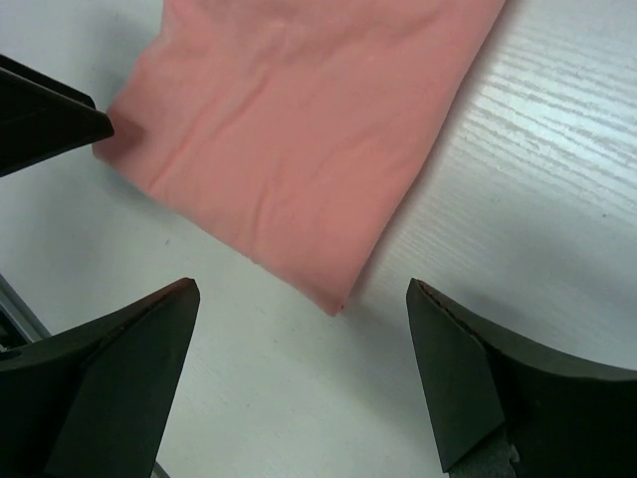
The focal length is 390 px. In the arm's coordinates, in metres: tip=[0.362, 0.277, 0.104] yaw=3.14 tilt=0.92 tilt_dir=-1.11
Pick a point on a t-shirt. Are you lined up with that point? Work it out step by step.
T-shirt: at (289, 129)
Going straight down, the gripper lands at: (385, 261)
Gap right in the picture ≈ -0.059 m
Gap up in the picture ≈ 0.078 m
Picture right, in the arm's axes = (cos(yaw), sin(yaw)) = (cos(3.14), sin(3.14)) = (-1.000, 0.002)
Picture up, in the arm's axes = (-sin(yaw), cos(yaw)) = (-0.002, -1.000)
Move = gap right · picture right + gap up · picture up = -0.059 · (-1.000, 0.002) + 0.078 · (-0.002, -1.000) = (0.059, -0.078) m
Target = tip + move = (0.362, 0.277) + (0.059, -0.078) = (0.421, 0.199) m
Length of the move = √(0.059² + (-0.078)²) = 0.098 m
Lined up (within 0.02 m)? 0.098 ≥ 0.02, so no
